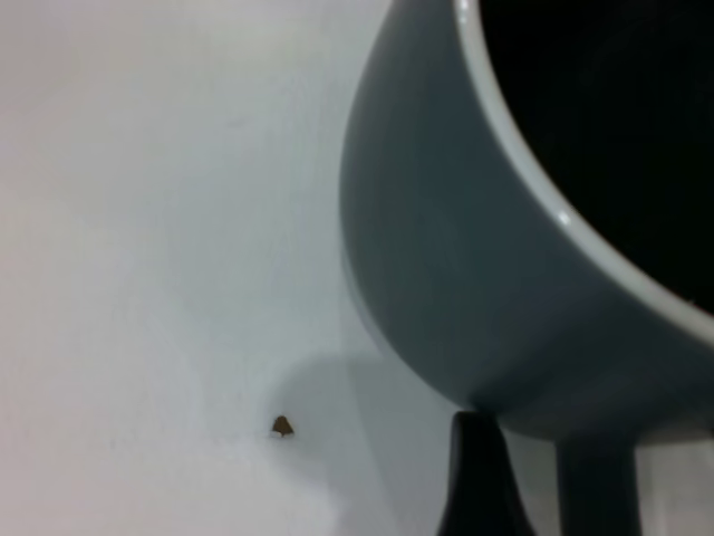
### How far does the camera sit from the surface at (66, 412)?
5.3 inches, roughly.

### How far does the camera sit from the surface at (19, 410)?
5.2 inches, roughly.

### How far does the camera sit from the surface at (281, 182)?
5.9 inches, roughly.

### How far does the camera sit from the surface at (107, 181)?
5.7 inches, roughly.

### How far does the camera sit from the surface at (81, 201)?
5.7 inches, roughly.

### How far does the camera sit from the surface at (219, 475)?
5.3 inches, roughly.

